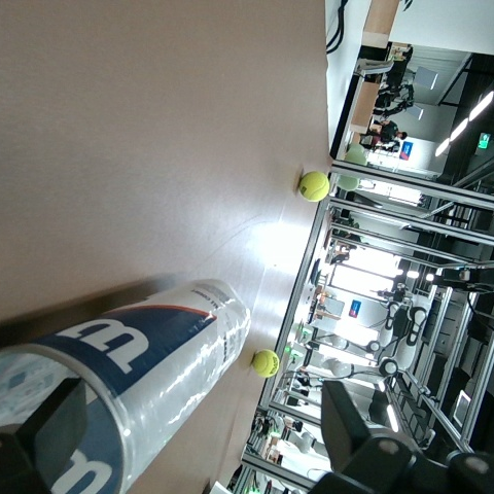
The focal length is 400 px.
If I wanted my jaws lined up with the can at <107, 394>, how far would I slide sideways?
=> Left by 0.04 metres.
